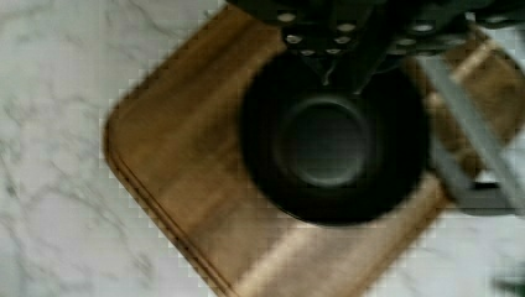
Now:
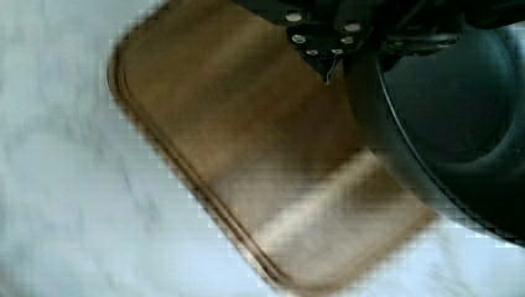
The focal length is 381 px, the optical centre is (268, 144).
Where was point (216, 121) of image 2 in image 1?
[192, 179]
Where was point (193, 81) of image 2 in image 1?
[173, 146]
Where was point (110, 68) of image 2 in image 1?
[103, 136]
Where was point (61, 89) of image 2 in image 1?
[66, 157]
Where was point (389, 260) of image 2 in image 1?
out of view
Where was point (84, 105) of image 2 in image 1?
[85, 170]
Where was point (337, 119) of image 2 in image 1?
[297, 173]
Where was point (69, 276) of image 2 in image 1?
out of view
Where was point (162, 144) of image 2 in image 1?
[148, 201]
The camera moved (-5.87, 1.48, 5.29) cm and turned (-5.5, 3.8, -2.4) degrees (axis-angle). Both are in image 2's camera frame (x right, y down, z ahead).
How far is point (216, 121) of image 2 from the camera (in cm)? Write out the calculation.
In image 1: (192, 179)
Lens distortion: small
Without the rotation = (192, 179) rotated by (5.5, -3.8, 2.4) degrees = (165, 139)
Parallax in x = 165 − 216 = -51 px
Pixels from centre = 165 − 268 = -103 px
Depth = (focal length × move right − pixels from centre × move ahead) ÷ parallax = (381 × (-5.87) − (-103) × 5.29) ÷ (-51) = (-2236.47 − (-544.87)) ÷ (-51) = -1691.6 ÷ (-51) = 33.2 cm
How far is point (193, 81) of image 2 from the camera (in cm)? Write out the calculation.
In image 1: (173, 146)
Lens distortion: small
Without the rotation = (173, 146) rotated by (5.5, -3.8, 2.4) degrees = (146, 104)
Parallax in x = 146 − 193 = -47 px
Pixels from centre = 146 − 268 = -122 px
Depth = (focal length × move right − pixels from centre × move ahead) ÷ parallax = (381 × (-5.87) − (-122) × 5.29) ÷ (-47) = (-2236.47 − (-645.38)) ÷ (-47) = -1591.09 ÷ (-47) = 33.9 cm
